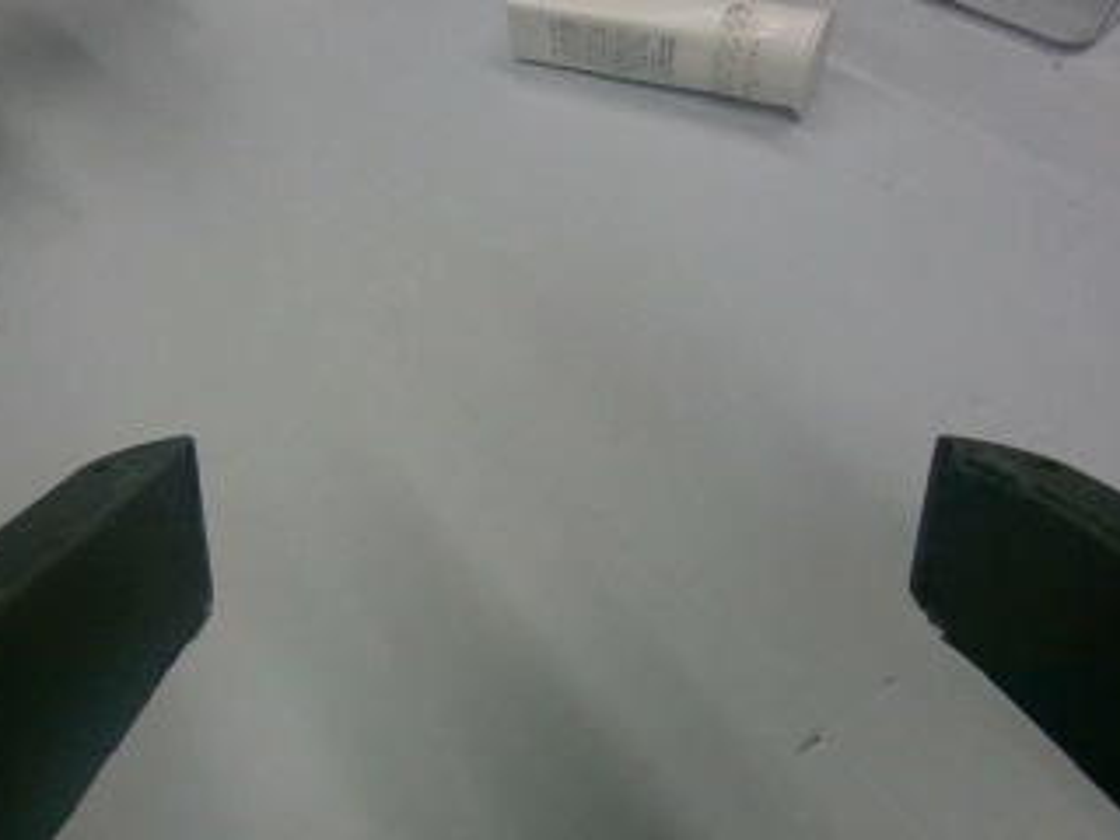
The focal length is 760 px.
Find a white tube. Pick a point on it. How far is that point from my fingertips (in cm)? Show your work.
Where the fingertips would meet: pixel (552, 463), depth ≈ 11.2 cm
White tube: pixel (722, 47), depth ≈ 19.9 cm
Forward = object depth − fingertip depth = 19.9 − 11.2 = 8.7 cm
Right of the fingertips ≈ 5.2 cm
Down from the fingertips ≈ -10.4 cm
Distance = √(forward² + right² + down²) = √(8.7² + 5.2² + (-10.4)²) = 14.5 cm
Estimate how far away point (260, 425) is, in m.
0.181
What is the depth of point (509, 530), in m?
0.160
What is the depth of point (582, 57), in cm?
22.2
